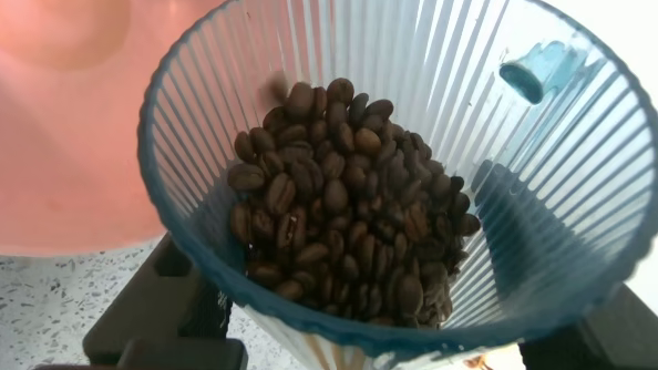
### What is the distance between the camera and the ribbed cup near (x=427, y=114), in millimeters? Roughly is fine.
137 mm.

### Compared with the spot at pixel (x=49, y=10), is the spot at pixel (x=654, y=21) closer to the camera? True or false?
False.

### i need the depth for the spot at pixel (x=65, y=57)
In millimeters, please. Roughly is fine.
139 mm.

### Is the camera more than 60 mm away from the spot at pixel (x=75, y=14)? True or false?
True.

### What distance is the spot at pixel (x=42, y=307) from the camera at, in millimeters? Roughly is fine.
172 mm.

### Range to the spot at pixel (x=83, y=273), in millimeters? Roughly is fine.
182 mm.

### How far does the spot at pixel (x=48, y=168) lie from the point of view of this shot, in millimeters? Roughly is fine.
127 mm.

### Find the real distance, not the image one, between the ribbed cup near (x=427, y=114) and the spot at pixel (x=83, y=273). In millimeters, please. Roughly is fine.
182 mm.

